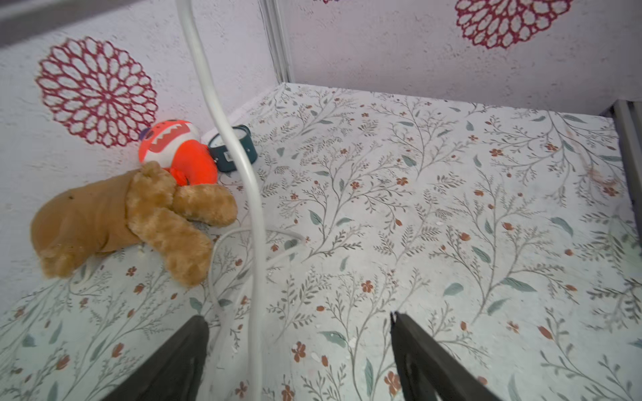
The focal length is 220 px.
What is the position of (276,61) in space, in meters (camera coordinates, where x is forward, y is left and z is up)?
(0.689, 0.088, 0.390)

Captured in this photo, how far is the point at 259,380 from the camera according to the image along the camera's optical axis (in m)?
0.24

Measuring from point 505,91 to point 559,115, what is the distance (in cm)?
10.5

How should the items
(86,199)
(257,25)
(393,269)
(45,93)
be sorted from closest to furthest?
(393,269)
(86,199)
(45,93)
(257,25)

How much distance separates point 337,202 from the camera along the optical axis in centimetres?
36.5

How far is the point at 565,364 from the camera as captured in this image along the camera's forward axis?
205 millimetres

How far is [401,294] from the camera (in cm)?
26.4

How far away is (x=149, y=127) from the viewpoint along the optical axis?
18.78 inches

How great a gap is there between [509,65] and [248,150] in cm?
54.2

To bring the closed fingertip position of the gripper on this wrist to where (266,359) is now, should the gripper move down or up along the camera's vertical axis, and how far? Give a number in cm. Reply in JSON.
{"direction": "down", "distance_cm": 11.5}

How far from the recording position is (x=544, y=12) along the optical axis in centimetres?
38.2

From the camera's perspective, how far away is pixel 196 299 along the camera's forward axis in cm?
30.3

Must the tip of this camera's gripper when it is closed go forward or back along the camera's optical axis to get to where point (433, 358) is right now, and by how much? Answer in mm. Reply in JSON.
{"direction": "back", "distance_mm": 23}

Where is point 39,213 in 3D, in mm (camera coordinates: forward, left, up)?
(325, 385, -20)

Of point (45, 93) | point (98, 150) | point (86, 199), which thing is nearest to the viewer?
point (86, 199)

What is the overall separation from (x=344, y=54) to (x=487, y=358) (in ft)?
2.17

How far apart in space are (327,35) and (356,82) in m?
0.14

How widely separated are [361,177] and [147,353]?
373 millimetres

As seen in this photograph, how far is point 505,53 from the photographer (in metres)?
0.44

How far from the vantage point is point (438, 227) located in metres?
0.31

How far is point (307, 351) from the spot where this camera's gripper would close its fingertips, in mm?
183

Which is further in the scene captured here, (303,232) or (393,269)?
(303,232)

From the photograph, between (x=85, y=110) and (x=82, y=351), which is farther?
(x=85, y=110)

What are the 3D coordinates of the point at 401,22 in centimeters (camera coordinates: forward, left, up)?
(50.4, -21.5, 36.9)

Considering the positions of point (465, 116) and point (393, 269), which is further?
point (465, 116)

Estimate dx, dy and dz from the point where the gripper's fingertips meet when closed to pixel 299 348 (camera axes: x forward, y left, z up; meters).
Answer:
(0.152, 0.007, -0.105)

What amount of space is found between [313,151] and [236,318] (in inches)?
12.09
